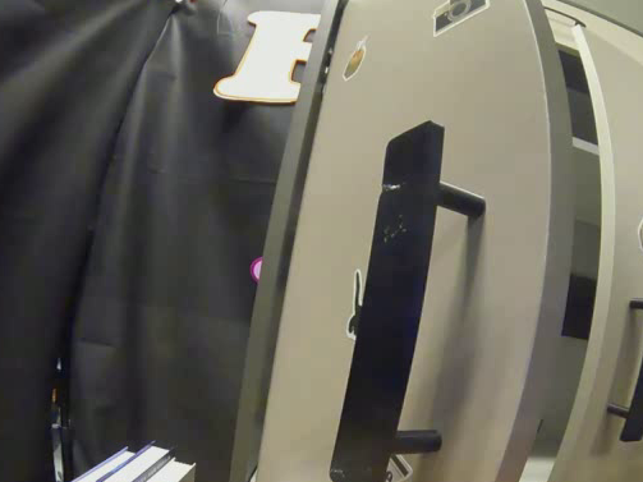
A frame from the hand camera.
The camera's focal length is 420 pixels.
Query: When you look at this picture and think about how far things are from the camera, which would you say is nearer, the point at (65, 388) or the point at (203, 36)?
Result: the point at (65, 388)
Query: When you look at this picture and think about how far things are from the camera, which would you say is nearer, the point at (340, 122) or the point at (490, 395)?
Result: the point at (490, 395)
Query: Can you tell me which is farther away, the point at (329, 72) or the point at (463, 173)?
Result: the point at (329, 72)
Query: Could you work out the distance between the point at (104, 474) and the point at (65, 388)? No need to be exact.
Result: 0.34 m
Query: Roughly how far is the point at (340, 122) from the point at (203, 36) in the actual scene? No need to be exact.
Result: 0.74 m
Query: Along the viewing direction, how far away is the point at (104, 474)? No need to be exact.
Result: 0.34 m
